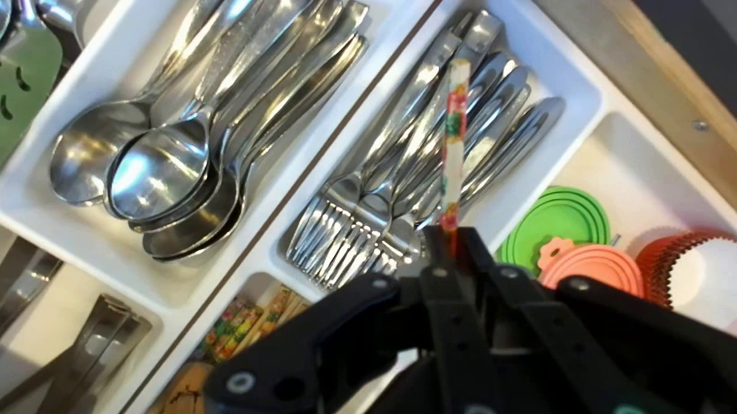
<question>please estimate depth for the surface at (x=677, y=249)</question>
<answer>310 millimetres</answer>
<question>Which object lies further away from the lens, the surface at (x=80, y=352) or the surface at (x=452, y=349)?</question>
<answer>the surface at (x=80, y=352)</answer>
<question>Compute the depth of the surface at (x=303, y=146) in camera coordinates.</question>
<answer>243 millimetres</answer>
<question>Compared with the surface at (x=224, y=284), is the surface at (x=534, y=294) farther from the camera? Answer yes or no.</question>
<answer>no</answer>
<question>how far away is the surface at (x=184, y=213) from the camera in this shot</question>
<answer>251 millimetres</answer>
